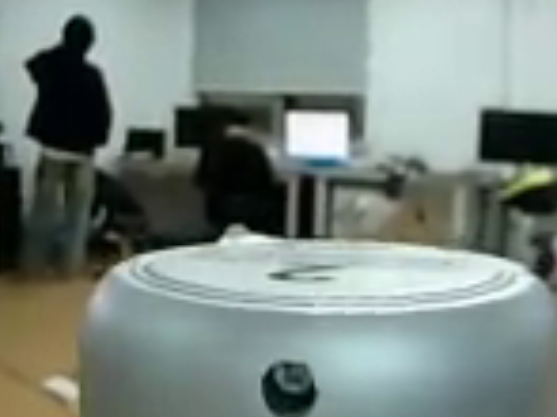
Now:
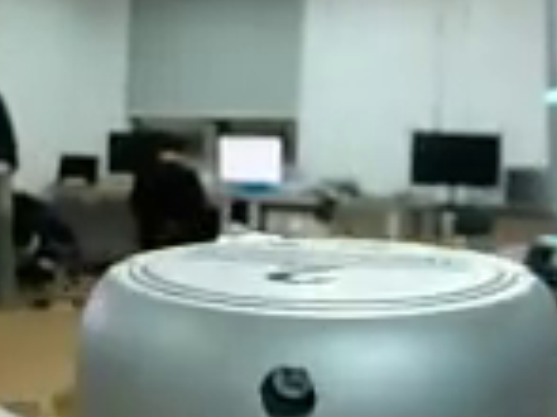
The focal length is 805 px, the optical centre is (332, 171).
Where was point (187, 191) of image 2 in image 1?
[254, 166]
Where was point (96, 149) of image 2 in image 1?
[163, 124]
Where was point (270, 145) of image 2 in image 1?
[337, 121]
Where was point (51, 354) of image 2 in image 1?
hidden
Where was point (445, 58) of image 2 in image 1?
[512, 36]
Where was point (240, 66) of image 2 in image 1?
[307, 42]
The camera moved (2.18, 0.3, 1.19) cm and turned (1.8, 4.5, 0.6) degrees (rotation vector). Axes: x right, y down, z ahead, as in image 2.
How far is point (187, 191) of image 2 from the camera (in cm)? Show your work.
Same point in image 1: (254, 166)
Lens distortion: small
Without the rotation = (254, 166) rotated by (-1.8, -4.5, -0.6) degrees = (190, 193)
Disparity in x = 190 - 187 = 3 px, too small to triangulate
Estimated depth ~ 547.9 cm
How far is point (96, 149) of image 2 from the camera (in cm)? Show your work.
Same point in image 1: (163, 124)
Lens distortion: too large to triangulate
Estimated depth ~ 620.8 cm
